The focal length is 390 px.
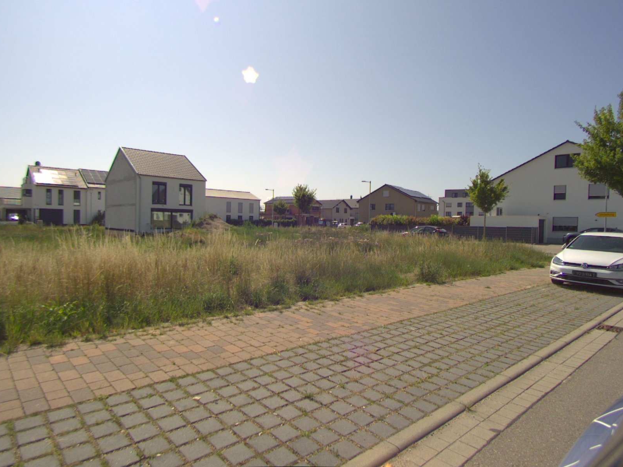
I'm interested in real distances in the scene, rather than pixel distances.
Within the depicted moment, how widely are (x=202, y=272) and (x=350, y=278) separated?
10.1 ft

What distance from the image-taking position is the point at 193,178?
44179 millimetres

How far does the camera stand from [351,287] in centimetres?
804

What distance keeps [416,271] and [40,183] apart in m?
60.9

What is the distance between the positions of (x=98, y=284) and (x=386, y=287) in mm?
5760

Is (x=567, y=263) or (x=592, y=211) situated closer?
(x=567, y=263)

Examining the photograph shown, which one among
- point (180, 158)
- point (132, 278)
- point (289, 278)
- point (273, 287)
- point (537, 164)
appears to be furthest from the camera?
point (180, 158)

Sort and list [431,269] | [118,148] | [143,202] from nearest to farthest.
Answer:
1. [431,269]
2. [143,202]
3. [118,148]

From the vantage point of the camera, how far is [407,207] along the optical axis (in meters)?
78.3

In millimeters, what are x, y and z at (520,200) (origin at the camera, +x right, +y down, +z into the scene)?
(20625, -3161, 39152)

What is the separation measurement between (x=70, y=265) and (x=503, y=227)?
121 ft

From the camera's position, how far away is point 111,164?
46.3m

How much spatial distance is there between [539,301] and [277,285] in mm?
5250

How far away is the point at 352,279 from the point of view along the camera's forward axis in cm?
822

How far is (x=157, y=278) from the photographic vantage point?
626 centimetres

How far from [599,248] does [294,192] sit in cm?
3444

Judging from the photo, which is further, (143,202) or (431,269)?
(143,202)

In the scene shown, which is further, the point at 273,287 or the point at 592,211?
the point at 592,211

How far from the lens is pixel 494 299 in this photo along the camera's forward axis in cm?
799

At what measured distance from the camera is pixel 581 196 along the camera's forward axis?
35756mm

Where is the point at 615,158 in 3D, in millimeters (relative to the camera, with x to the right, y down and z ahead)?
(10541, -2506, 13837)

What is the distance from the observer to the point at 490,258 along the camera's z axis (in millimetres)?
13823

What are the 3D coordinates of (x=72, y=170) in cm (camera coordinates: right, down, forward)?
(-3929, -1001, 6177)
